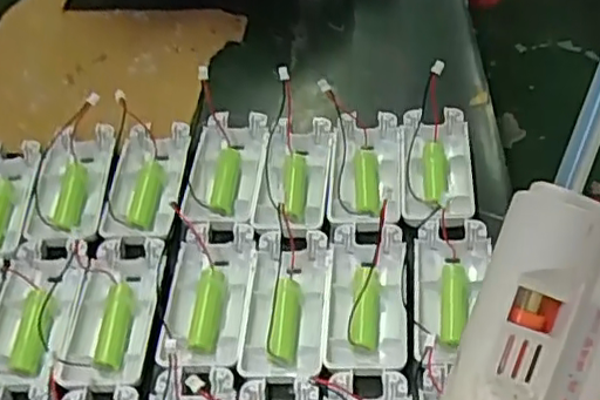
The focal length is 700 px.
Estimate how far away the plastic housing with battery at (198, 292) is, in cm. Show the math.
Endpoints: (207, 223), (184, 366)
True span: about 8.5 cm
Span in pixels = sqrt((207 - 184)^2 + (366 - 223)^2) = 145 px
Depth = focal length * true span / span in pixels = 700 * 8.5 / 145 = 41.0 cm
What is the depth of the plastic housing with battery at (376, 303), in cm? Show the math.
Endpoints: (352, 224), (351, 370)
True span: about 8.3 cm
Span in pixels = sqrt((352 - 351)^2 + (370 - 224)^2) = 146 px
Depth = focal length * true span / span in pixels = 700 * 8.3 / 146 = 39.8 cm
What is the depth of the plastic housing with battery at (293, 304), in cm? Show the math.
Endpoints: (275, 231), (267, 377)
True span: about 8.4 cm
Span in pixels = sqrt((275 - 267)^2 + (377 - 231)^2) = 146 px
Depth = focal length * true span / span in pixels = 700 * 8.4 / 146 = 40.3 cm
